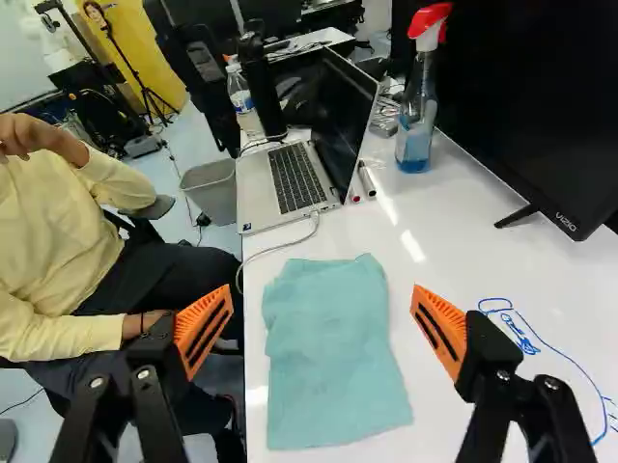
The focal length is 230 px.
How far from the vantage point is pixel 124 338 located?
572mm

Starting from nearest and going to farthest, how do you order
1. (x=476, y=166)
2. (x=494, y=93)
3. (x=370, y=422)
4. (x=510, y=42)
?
(x=370, y=422) < (x=510, y=42) < (x=494, y=93) < (x=476, y=166)

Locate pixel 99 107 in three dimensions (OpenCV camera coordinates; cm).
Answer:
(-243.4, -148.1, 250.5)

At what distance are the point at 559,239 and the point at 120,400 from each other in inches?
21.02

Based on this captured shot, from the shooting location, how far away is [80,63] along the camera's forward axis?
2.22 meters

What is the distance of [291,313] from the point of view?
0.34m

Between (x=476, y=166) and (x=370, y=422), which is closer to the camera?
(x=370, y=422)

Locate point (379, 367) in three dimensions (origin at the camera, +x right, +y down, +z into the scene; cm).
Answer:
(7.3, 15.4, 27.8)

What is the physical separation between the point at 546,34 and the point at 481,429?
42.5 centimetres

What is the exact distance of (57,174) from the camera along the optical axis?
0.56m

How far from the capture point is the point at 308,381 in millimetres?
277

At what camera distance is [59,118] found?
236.5 centimetres

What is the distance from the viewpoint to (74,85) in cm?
221.1

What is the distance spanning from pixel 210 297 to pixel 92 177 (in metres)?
0.68

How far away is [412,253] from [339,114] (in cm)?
30.8

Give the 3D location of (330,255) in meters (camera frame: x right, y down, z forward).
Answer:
(0.022, 0.026, 0.412)

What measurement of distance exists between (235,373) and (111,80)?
344.4 centimetres

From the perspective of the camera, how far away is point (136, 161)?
8.919 feet

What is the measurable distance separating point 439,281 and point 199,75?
1153 mm

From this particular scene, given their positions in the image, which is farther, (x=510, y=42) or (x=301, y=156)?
(x=301, y=156)

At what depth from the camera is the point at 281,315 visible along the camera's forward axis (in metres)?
0.34

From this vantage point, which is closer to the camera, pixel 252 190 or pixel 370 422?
pixel 370 422

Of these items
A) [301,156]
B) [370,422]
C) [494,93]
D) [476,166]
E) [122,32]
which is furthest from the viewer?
[122,32]
